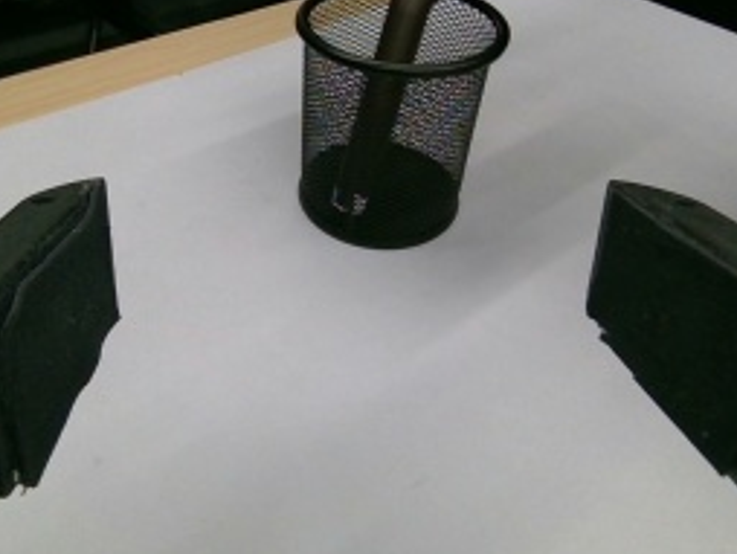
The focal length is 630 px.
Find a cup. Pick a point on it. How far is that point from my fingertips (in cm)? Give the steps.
Where the fingertips would meet: pixel (367, 226), depth: about 11.2 cm
Cup: pixel (398, 114), depth: about 25.5 cm
Forward = object depth - fingertip depth = 25.5 - 11.2 = 14.3 cm
Right of the fingertips: about 2.6 cm
Down from the fingertips: about -4.3 cm
Distance = sqrt(forward^2 + right^2 + down^2) = sqrt(14.3^2 + 2.6^2 + (-4.3)^2) = 15.2 cm
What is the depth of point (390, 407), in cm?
23.8
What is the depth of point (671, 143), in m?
0.38
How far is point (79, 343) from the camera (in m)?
0.09
